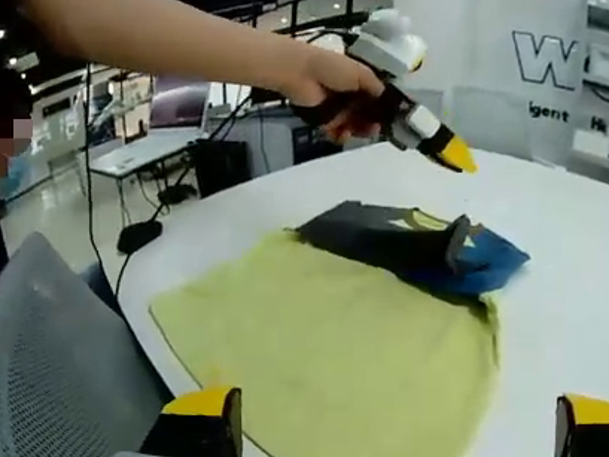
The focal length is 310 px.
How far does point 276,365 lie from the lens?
26.6cm

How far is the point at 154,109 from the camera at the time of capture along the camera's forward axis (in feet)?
2.89

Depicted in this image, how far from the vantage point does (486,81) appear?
2.19 metres

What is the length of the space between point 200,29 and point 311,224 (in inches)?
12.77

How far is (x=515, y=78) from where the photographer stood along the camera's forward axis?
6.533ft

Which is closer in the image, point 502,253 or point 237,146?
point 502,253

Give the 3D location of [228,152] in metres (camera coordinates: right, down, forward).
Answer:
(-0.680, -0.649, 2.631)

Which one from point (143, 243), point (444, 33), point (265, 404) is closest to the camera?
point (265, 404)

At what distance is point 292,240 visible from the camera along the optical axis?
472 millimetres

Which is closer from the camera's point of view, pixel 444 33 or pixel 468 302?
pixel 468 302

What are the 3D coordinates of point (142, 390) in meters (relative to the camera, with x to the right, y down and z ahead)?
(-0.170, 0.147, 0.249)

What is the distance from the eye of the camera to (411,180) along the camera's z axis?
699 mm

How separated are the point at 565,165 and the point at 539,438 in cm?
270.5

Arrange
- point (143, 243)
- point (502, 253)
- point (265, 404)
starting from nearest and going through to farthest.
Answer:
1. point (265, 404)
2. point (502, 253)
3. point (143, 243)

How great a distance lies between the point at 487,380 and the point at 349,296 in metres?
0.17

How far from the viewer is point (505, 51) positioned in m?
1.97

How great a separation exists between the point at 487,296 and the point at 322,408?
20.1cm

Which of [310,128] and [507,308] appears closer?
[507,308]

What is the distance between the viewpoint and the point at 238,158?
8.801ft

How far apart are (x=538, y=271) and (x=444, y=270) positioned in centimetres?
14.8

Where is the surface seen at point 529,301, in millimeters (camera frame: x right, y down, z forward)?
(255, 84, 288)

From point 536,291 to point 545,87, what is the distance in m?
2.57

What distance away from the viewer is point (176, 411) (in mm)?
87
